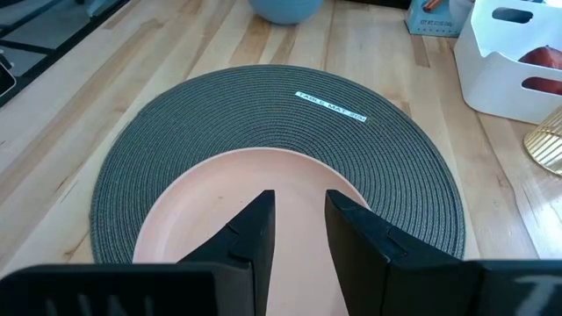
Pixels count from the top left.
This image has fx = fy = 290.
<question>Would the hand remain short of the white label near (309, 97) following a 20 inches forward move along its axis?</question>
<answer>no</answer>
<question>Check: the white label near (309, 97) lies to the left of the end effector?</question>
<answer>no</answer>
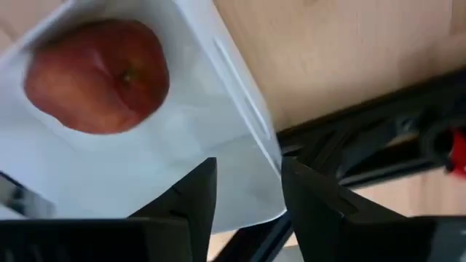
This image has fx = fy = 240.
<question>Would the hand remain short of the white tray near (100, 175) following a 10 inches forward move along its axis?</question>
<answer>no</answer>
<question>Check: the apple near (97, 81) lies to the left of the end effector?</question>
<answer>yes</answer>
